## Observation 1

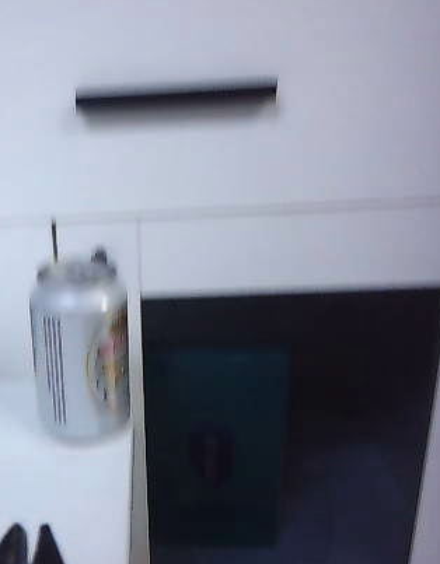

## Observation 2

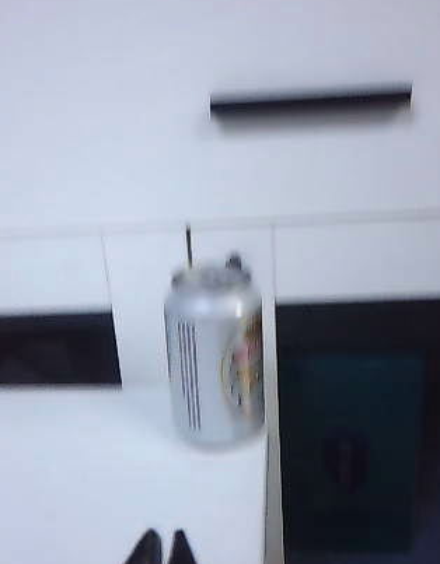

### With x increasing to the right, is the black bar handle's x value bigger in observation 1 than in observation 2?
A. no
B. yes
A.

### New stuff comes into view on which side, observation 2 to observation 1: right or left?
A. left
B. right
B.

